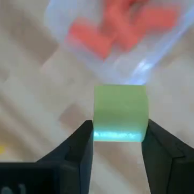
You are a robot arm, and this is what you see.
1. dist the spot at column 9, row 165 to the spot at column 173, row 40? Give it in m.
The spot at column 173, row 40 lies at a distance from the spot at column 9, row 165 of about 0.298 m.
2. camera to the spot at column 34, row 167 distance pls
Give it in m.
From the lens, the spot at column 34, row 167 is about 0.035 m away.
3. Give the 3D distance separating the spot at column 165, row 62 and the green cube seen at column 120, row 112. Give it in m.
Measured in 3D, the distance from the spot at column 165, row 62 to the green cube seen at column 120, row 112 is 0.221 m.
